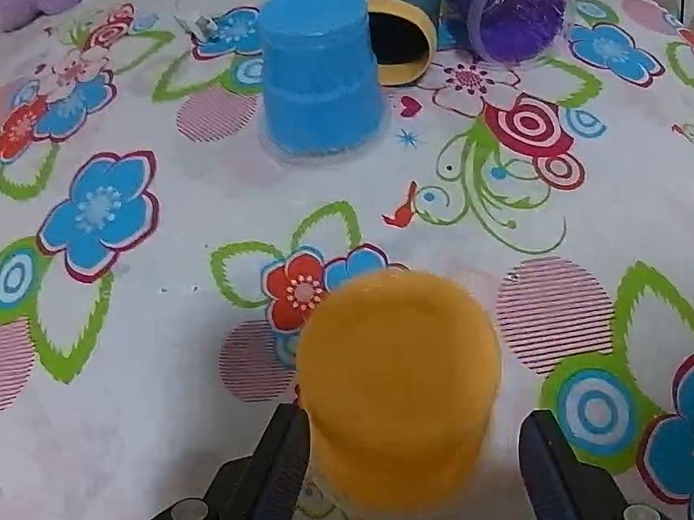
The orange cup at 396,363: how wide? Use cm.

4.9 cm.

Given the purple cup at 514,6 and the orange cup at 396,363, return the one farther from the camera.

The purple cup.

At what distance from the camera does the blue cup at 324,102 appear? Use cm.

23.1 cm.

